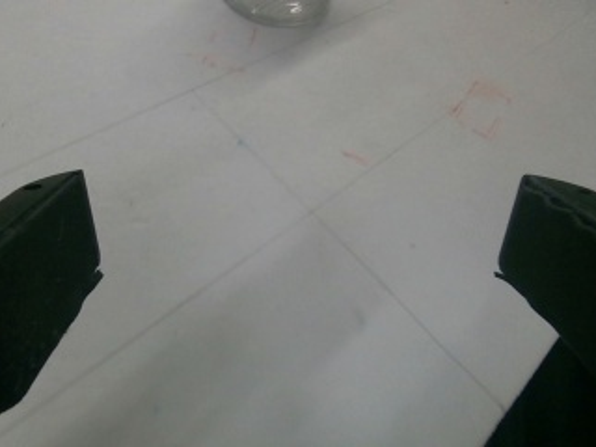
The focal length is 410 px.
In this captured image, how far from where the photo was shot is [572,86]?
0.275 metres

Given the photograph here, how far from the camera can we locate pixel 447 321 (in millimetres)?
168

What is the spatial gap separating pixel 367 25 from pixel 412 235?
15.7 centimetres

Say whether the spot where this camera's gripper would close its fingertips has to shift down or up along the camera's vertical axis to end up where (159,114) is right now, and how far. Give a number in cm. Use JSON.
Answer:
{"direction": "up", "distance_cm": 4.9}

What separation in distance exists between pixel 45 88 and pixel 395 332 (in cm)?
19.6

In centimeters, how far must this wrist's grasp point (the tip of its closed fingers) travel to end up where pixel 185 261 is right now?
6.9

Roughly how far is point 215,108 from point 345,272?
0.346 ft

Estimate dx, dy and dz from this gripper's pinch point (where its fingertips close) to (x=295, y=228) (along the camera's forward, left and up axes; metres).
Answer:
(0.068, 0.000, -0.007)

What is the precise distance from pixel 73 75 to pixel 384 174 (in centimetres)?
16.3

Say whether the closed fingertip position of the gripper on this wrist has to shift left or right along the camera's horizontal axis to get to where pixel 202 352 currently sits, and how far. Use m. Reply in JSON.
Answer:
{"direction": "left", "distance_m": 0.032}

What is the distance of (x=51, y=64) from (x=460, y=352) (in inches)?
9.18

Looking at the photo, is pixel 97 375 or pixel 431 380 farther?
pixel 431 380

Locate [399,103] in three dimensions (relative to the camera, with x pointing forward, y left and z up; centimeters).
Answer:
(23.3, -5.7, 6.8)

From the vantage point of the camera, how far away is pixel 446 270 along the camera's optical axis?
18.1 centimetres

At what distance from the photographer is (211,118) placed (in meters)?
0.199

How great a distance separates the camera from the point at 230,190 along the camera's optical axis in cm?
18.0

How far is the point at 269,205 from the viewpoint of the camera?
0.589 ft

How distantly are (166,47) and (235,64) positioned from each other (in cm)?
3.9

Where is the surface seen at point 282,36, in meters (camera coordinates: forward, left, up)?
(0.244, 0.010, 0.113)

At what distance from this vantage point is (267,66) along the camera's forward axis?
8.96 inches

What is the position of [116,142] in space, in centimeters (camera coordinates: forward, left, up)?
(18.0, 8.3, 3.7)

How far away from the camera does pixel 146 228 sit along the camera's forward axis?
162 millimetres

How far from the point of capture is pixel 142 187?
0.562 ft

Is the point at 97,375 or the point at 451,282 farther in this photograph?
the point at 451,282

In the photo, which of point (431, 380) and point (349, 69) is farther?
point (349, 69)

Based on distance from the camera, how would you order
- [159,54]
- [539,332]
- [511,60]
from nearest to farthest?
1. [539,332]
2. [159,54]
3. [511,60]

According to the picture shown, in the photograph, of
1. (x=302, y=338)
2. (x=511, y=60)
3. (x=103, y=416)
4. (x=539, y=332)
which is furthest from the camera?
(x=511, y=60)
